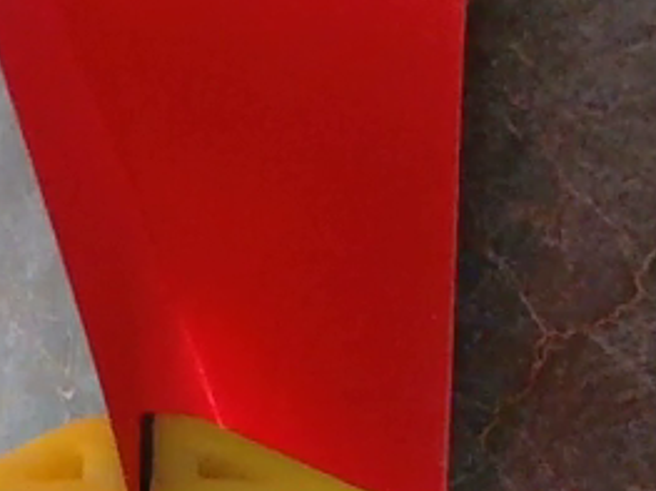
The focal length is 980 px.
[INFO] the surface at <475, 148> range from camera: 12 cm
[INFO] camera-to-surface at <510, 105> distance: 12 cm
[INFO] estimated 3D distance, the surface at <128, 98> to the surface at <475, 148>: 5 cm
[INFO] Distance (the surface at <530, 160>, the surface at <188, 285>): 6 cm
[INFO] straight-line distance the surface at <193, 145> to the surface at <512, 26>: 5 cm
[INFO] depth reading for the surface at <530, 160>: 12 cm
